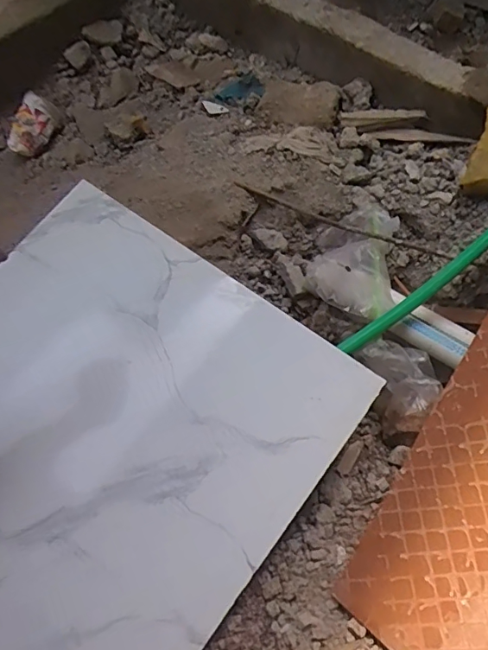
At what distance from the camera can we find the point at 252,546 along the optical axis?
512 millimetres

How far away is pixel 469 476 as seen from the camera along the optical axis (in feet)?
1.745

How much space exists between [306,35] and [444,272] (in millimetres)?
470

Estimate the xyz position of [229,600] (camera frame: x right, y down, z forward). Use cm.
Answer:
(-1.5, 27.9, 49.9)

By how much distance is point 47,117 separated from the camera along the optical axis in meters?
0.830

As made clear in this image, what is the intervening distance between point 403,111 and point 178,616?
74.5 centimetres

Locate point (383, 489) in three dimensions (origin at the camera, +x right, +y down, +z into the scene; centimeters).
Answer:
(16.5, 19.5, 58.2)

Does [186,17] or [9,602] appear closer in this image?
[9,602]

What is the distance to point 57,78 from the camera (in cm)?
90.6

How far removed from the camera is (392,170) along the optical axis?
0.759 m

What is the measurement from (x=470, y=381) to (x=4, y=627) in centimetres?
56.5

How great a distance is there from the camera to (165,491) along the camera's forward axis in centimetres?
54.1

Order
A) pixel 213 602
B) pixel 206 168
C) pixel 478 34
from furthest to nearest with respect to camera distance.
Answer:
pixel 478 34, pixel 206 168, pixel 213 602

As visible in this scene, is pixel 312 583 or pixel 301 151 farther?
pixel 301 151

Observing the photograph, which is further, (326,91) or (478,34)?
(478,34)

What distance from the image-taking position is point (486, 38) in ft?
2.872

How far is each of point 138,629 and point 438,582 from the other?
1.005 feet

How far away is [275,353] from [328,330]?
112 millimetres

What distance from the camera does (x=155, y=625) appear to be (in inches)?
19.49

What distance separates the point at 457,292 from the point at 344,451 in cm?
27.1

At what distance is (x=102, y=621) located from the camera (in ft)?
1.632

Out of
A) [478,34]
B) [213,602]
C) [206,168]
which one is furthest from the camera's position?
[478,34]

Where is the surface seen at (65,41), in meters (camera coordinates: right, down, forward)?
(-0.320, -0.508, 0.900)
